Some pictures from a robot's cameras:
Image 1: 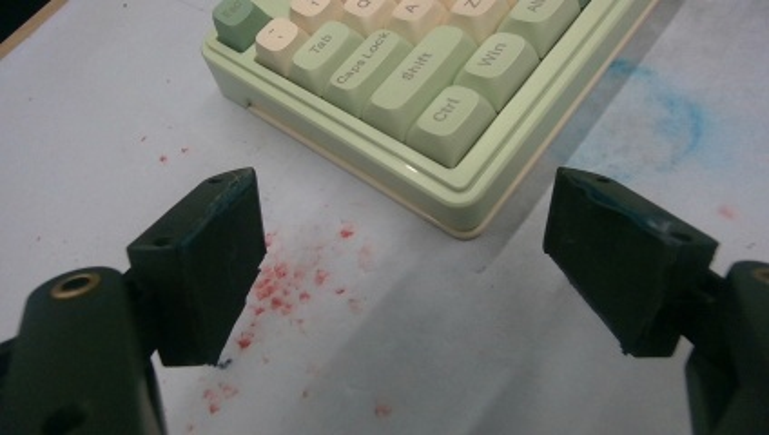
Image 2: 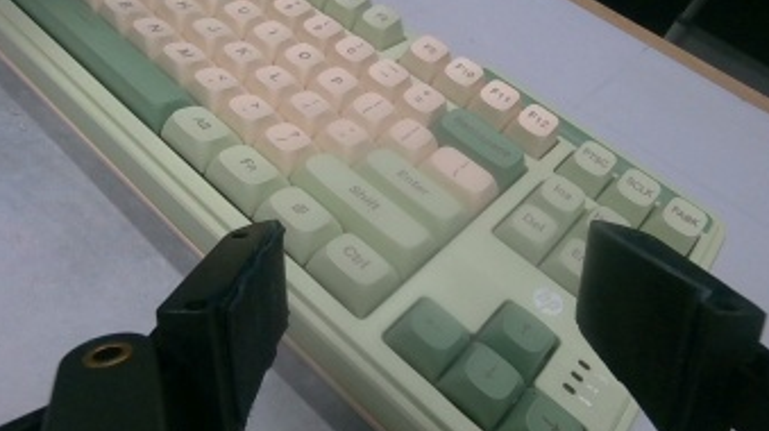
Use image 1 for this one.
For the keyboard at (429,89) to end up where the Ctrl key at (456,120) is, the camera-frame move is 0.01 m to the right, 0.01 m down and 0.01 m back.
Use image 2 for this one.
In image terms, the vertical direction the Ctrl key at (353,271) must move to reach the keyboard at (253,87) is up.
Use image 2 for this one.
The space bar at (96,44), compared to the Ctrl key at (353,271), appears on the left side in the image.
